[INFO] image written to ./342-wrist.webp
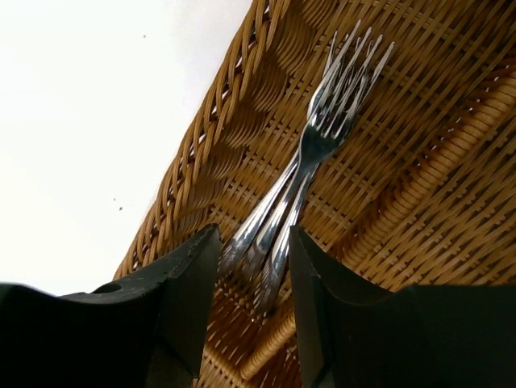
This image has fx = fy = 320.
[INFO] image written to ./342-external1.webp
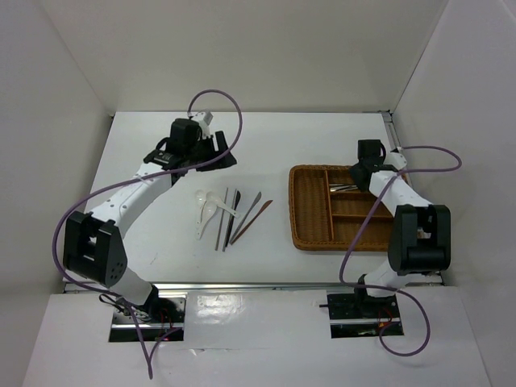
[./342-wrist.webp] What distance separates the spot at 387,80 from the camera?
17.0cm.

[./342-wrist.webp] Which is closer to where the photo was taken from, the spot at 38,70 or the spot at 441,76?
The spot at 441,76.

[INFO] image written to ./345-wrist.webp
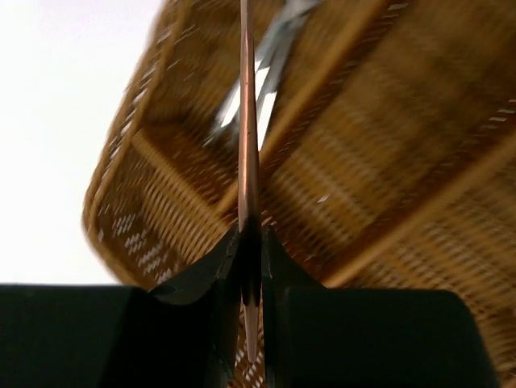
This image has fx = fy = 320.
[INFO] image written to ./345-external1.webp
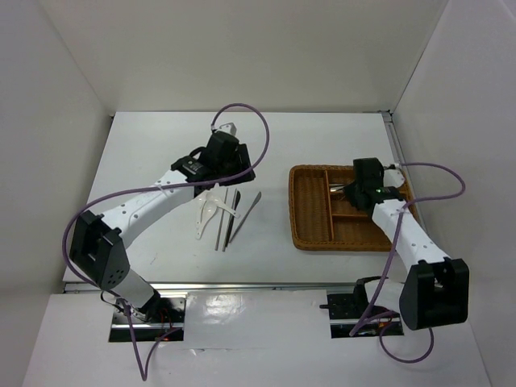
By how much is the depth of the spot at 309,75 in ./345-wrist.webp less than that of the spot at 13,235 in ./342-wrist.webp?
13.7cm.

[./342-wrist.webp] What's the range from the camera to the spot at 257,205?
21.7cm.

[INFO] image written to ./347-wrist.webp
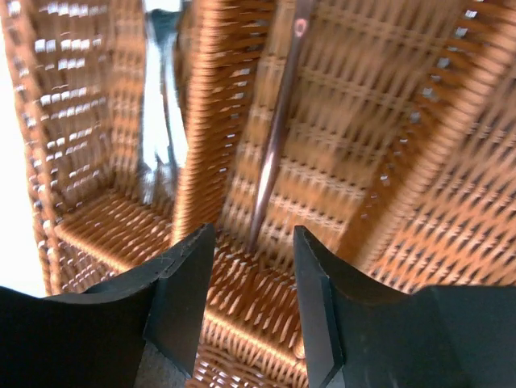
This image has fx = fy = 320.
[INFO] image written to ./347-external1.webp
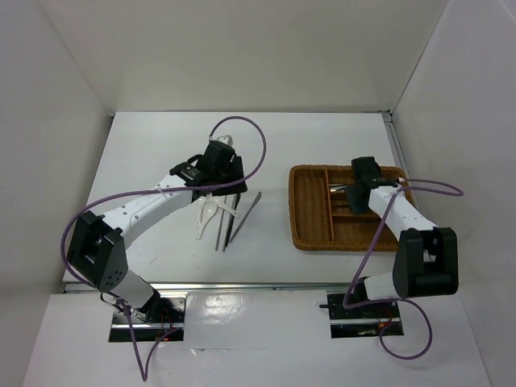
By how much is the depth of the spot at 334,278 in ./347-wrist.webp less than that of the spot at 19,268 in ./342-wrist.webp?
27.5cm.

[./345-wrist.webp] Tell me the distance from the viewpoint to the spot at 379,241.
17.1cm.

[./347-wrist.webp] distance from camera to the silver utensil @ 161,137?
19.9cm.

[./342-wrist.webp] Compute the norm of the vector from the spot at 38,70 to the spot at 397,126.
30.8cm.

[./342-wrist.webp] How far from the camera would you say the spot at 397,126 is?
17.4cm.

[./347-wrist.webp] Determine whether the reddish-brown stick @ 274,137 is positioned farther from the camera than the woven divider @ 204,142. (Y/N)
Y.

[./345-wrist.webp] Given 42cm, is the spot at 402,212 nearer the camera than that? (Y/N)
Y.

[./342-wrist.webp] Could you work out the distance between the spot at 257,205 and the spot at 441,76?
13.0cm.

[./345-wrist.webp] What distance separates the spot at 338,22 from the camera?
19.7cm.

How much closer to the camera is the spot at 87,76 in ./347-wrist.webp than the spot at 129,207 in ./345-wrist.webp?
12.3cm.

